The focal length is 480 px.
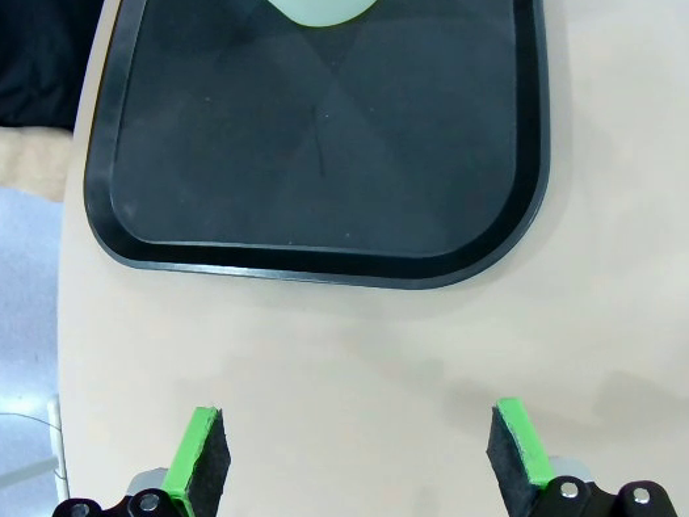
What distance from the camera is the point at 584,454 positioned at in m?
0.180

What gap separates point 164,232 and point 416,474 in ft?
0.612

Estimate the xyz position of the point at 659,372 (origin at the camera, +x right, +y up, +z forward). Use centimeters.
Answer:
(13.8, -4.8, 17.2)

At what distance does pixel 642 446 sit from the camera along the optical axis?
0.563 ft

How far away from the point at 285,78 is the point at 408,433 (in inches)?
7.43

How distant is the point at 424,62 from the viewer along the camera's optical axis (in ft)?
0.701

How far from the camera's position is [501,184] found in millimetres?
199

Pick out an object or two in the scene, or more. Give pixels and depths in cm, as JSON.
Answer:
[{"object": "tray", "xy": [319, 144], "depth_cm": 22.9}]

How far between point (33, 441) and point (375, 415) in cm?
188.6

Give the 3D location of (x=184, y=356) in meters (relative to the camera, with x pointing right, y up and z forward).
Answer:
(-0.090, -0.054, 0.252)

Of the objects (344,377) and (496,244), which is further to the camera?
(344,377)

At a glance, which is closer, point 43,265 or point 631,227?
point 631,227

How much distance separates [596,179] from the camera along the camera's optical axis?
187 millimetres

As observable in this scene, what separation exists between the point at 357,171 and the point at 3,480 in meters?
1.741

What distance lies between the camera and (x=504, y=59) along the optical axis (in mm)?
201

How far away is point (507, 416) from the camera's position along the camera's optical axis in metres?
0.116

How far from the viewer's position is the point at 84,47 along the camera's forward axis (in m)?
0.358

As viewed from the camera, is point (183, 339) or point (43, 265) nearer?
point (183, 339)
